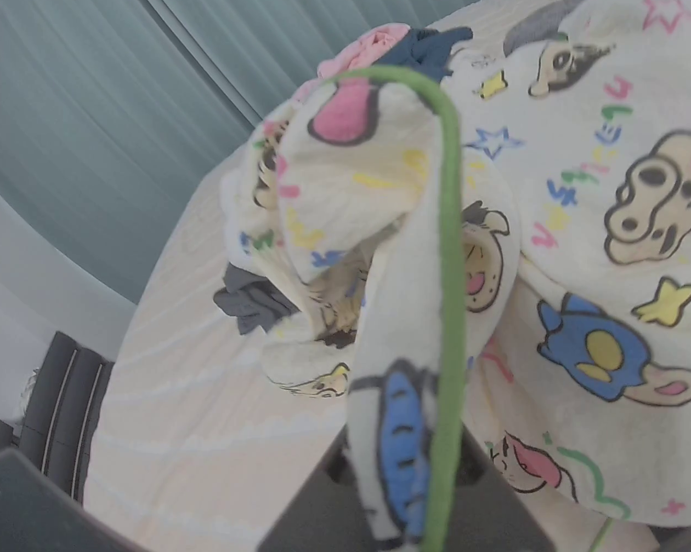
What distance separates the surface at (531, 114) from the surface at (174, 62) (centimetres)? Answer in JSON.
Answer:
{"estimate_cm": 136.8}
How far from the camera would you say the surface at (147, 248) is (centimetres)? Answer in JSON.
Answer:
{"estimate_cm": 157.9}
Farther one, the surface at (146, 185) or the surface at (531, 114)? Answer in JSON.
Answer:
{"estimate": "surface at (146, 185)"}
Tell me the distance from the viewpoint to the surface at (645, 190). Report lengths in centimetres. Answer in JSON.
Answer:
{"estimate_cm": 5.2}
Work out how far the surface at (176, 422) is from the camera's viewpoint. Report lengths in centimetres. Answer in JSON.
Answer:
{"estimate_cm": 28.3}
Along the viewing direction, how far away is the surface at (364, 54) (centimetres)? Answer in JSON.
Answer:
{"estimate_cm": 24.8}
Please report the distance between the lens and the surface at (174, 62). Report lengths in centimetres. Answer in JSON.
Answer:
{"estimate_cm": 88.6}
